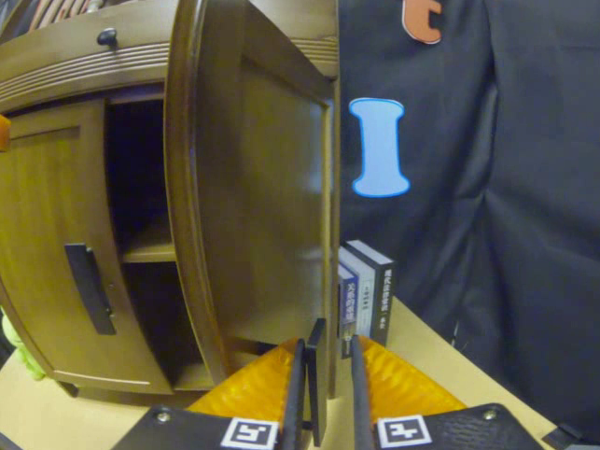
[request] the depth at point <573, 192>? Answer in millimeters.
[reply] 585 millimeters
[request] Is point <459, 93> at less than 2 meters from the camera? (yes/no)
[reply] yes
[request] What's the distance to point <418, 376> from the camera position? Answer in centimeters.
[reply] 9.8 centimeters
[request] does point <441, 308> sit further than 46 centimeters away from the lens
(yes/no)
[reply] yes
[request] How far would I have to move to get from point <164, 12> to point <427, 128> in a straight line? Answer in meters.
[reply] 0.815 meters
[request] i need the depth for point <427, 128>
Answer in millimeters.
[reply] 824 millimeters
